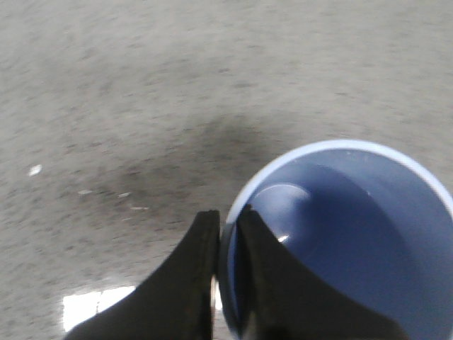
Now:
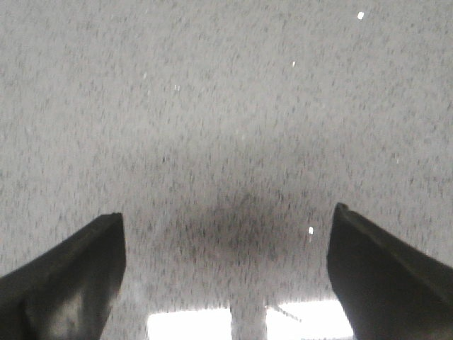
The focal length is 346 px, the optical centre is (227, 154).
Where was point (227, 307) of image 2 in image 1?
out of view
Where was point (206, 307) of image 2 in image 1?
out of view
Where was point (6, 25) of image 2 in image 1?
out of view
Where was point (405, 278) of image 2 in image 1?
on the gripper
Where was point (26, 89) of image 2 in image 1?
out of view
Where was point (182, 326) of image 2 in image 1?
out of view
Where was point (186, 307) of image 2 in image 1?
out of view
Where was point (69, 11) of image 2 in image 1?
out of view
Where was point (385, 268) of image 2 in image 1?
on the gripper
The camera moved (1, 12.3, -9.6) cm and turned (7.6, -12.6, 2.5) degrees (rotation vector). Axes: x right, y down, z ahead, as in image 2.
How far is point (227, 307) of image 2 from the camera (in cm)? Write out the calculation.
Match in image 1: out of view, so can't triangulate
Depth by eye ≈ 27.7 cm
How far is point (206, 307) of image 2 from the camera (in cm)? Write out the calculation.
Match in image 1: out of view, so can't triangulate
Depth by eye ≈ 27.8 cm
